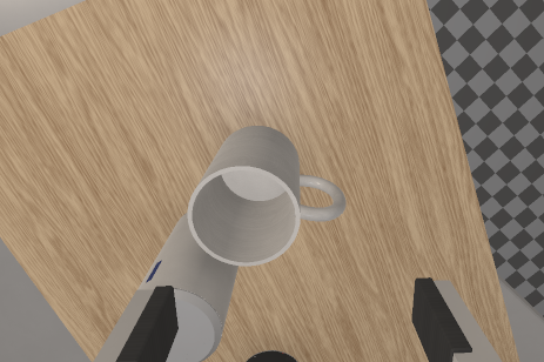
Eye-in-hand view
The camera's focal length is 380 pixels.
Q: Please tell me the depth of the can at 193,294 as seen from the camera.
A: It's roughly 24.7 cm from the lens.
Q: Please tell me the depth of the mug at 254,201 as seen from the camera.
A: It's roughly 35.2 cm from the lens.
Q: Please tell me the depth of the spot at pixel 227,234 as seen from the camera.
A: It's roughly 28.9 cm from the lens.
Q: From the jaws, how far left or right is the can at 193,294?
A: Looks like 6.6 cm to the left.
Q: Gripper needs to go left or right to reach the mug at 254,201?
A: I'm going with left.
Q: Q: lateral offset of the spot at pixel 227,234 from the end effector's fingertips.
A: 5.1 cm to the left, roughly.
